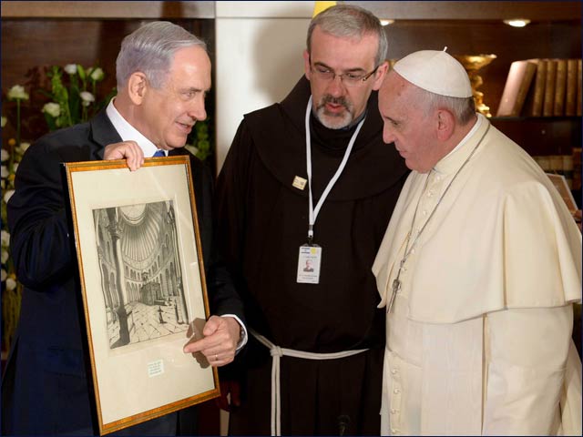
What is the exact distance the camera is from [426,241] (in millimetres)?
2277

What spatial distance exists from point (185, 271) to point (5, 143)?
2.91m

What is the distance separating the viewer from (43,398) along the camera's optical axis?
2525 mm

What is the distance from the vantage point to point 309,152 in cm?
322

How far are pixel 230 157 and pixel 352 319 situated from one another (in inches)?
31.0

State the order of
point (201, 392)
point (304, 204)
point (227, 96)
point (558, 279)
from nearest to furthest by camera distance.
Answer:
point (558, 279), point (201, 392), point (304, 204), point (227, 96)

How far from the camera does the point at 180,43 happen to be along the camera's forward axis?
2.45m

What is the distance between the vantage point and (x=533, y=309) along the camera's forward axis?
80.7 inches

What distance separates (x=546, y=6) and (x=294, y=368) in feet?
8.63

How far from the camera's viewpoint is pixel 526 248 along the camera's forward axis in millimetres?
2072

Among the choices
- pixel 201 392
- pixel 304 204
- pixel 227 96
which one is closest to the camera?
pixel 201 392

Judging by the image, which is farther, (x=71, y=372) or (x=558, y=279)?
(x=71, y=372)

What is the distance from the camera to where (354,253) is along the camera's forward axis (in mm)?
3158

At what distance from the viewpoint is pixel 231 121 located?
4.61 meters

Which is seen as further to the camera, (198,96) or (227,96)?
(227,96)

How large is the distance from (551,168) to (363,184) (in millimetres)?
667

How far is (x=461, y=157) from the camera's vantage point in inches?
88.9

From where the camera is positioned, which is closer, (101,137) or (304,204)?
(101,137)

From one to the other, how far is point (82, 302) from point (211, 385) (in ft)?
1.59

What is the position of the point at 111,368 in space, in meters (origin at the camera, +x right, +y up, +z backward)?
(-0.46, -0.39, -2.25)

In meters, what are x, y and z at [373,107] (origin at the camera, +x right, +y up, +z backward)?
(0.30, 0.41, -3.22)

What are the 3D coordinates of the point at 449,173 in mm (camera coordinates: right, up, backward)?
(417, 119, -2305)

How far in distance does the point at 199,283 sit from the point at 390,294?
1.78ft
